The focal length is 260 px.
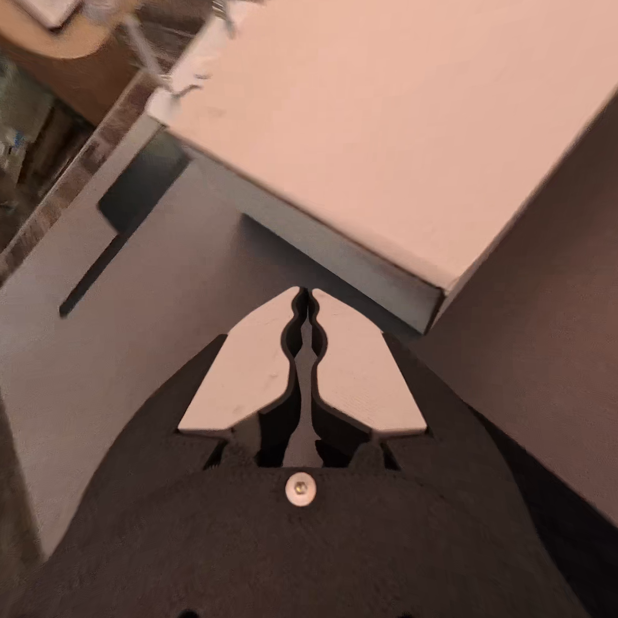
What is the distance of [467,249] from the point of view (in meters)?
0.106

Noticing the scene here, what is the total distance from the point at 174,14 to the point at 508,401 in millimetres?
3264

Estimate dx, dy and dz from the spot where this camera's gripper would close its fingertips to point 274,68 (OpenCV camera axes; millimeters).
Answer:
(-22, -152, 29)

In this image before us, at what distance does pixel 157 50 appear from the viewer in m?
1.998

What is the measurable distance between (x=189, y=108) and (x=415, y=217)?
19.4cm

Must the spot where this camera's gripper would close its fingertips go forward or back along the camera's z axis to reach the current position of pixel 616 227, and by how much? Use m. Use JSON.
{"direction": "forward", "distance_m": 0.033}

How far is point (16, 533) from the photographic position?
125.5 centimetres

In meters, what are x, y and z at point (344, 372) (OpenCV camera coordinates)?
(0.011, 0.020, 0.080)

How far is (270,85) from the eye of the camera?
0.558 ft

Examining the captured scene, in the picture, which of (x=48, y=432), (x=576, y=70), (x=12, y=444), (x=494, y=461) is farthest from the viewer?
(x=12, y=444)

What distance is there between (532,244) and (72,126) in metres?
3.078

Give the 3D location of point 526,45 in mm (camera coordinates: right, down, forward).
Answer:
(101, -122, 120)

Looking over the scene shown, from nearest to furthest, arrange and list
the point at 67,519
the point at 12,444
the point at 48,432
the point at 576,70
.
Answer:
the point at 576,70
the point at 67,519
the point at 48,432
the point at 12,444

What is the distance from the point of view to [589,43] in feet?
0.364

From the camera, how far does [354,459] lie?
0.058 metres

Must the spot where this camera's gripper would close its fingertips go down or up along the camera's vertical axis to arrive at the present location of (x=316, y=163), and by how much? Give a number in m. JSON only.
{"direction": "up", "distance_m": 0.070}

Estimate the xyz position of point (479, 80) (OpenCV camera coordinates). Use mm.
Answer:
(81, -108, 123)

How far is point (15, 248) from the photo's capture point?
6.600 feet

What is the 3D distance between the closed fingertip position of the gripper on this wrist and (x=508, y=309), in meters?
0.150

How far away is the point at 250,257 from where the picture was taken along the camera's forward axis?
27.5 centimetres

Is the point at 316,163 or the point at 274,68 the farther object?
the point at 274,68

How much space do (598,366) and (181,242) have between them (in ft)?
1.277

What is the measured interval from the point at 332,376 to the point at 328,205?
9.1cm

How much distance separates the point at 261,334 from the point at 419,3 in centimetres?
20.4

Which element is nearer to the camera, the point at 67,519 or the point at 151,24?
the point at 67,519

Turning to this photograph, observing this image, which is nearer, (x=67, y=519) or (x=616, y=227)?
(x=616, y=227)

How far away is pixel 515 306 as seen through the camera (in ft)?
0.608
